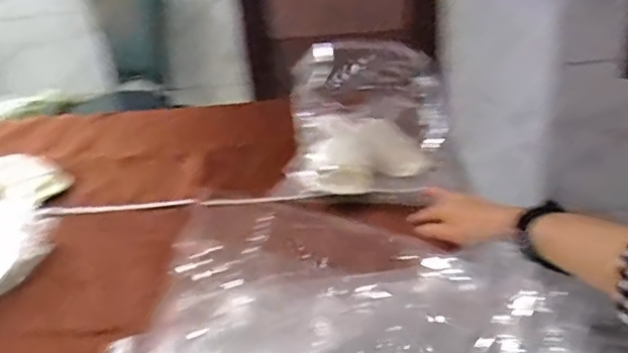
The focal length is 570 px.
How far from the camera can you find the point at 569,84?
1.411 meters

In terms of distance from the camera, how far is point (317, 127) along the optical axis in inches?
37.64

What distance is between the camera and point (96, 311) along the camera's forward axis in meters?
0.740

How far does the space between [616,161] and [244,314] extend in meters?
1.396

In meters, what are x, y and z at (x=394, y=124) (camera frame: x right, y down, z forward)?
(0.137, -0.089, 0.973)

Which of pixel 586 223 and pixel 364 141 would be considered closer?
pixel 586 223

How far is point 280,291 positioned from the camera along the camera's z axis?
23.20 inches

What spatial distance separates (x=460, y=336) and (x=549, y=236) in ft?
0.501

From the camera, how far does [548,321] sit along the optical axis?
48.6 centimetres

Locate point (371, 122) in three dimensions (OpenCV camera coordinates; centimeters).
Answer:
(9.6, -9.1, 96.2)

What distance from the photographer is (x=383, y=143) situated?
0.955 m

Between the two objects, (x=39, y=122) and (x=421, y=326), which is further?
(x=39, y=122)

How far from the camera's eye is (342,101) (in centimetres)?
101.1

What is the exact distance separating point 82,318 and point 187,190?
32.6 centimetres

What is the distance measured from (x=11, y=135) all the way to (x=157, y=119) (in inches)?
14.38

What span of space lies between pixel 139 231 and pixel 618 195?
4.768 ft

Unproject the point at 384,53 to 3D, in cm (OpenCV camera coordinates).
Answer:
(12.5, -21.8, 101.7)

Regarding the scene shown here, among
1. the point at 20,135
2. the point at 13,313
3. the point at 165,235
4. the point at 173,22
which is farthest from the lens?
the point at 173,22

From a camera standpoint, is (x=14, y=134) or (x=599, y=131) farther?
(x=599, y=131)

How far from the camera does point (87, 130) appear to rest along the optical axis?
4.003 feet

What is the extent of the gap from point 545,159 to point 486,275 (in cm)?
121.8

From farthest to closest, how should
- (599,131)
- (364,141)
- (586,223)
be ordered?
1. (599,131)
2. (364,141)
3. (586,223)

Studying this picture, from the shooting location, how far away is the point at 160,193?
38.95 inches
